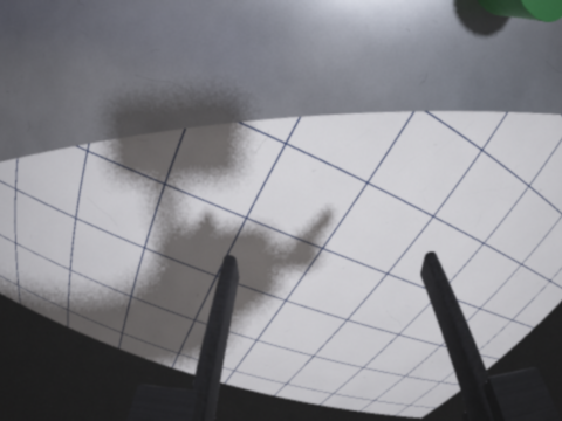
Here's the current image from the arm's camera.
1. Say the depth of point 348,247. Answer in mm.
225 millimetres
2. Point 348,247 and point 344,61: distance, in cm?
11.6 centimetres
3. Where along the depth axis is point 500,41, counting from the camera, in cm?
15.1 centimetres
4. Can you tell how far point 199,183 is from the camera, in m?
0.201 metres
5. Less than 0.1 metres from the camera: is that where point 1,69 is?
no
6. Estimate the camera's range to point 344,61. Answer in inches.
6.4 inches
